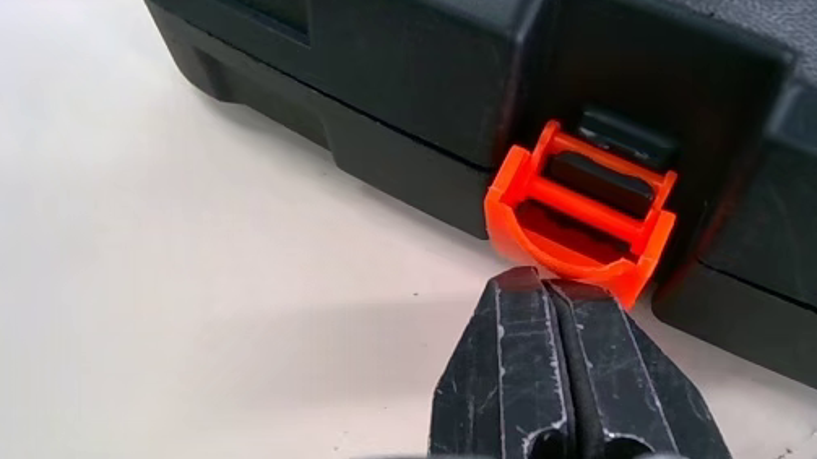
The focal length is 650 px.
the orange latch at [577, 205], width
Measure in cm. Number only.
2.8
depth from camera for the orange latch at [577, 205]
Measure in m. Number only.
0.101
